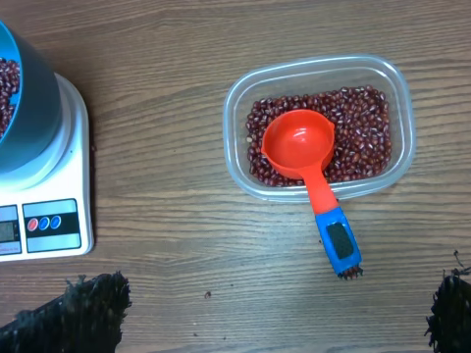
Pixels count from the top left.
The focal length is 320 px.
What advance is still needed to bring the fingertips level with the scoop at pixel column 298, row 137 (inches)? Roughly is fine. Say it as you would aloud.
nine inches

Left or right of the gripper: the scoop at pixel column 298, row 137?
right

